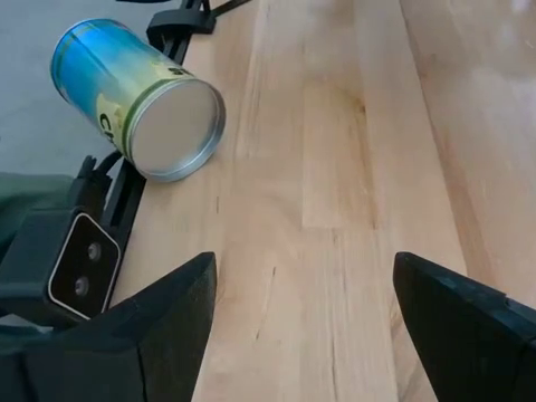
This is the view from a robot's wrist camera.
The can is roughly 60 millimetres across.
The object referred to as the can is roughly 117 millimetres long.
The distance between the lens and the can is 197 millimetres.
